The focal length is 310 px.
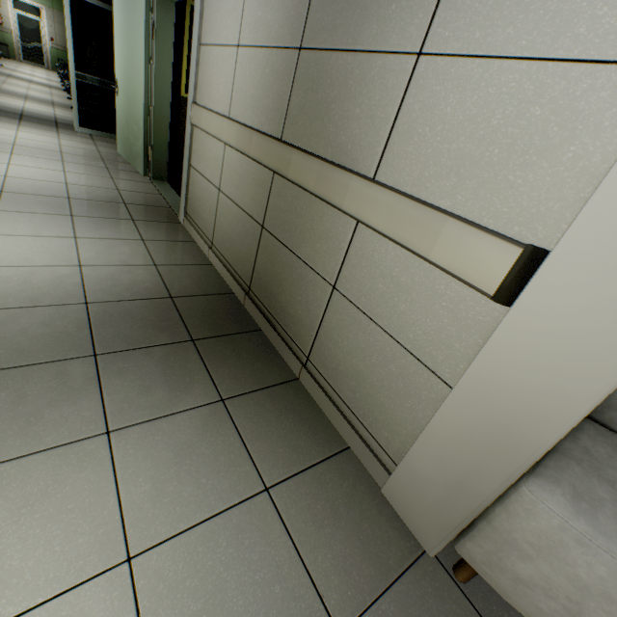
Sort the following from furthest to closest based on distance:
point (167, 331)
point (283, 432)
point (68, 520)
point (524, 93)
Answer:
point (167, 331) > point (283, 432) > point (68, 520) > point (524, 93)

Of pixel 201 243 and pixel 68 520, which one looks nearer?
pixel 68 520

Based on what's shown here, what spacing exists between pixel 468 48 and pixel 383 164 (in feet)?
1.39

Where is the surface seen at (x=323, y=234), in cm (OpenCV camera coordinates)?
(8, -39, 161)

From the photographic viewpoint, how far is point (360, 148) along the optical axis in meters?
1.37

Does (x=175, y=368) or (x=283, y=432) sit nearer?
(x=283, y=432)

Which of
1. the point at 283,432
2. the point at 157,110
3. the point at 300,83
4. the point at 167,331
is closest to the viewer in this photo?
the point at 283,432

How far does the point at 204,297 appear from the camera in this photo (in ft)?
7.70

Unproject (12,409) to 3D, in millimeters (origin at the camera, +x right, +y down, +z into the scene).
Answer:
(-1219, 414, 1269)

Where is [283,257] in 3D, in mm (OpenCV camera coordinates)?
(-154, -317, 1931)

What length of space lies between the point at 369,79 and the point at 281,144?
2.02ft

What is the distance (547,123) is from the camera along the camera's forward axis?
84cm

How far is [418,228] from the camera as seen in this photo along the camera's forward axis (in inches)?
44.0

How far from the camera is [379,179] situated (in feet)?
4.26

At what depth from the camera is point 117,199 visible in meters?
3.54

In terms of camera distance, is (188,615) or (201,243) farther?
(201,243)

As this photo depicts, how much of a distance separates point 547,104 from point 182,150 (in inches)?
197

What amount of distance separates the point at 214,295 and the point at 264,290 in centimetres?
49

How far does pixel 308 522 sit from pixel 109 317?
5.20ft

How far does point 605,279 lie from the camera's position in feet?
2.48

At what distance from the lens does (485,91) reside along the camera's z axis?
3.13 ft

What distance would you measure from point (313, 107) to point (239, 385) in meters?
1.52

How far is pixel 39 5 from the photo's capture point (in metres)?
14.5
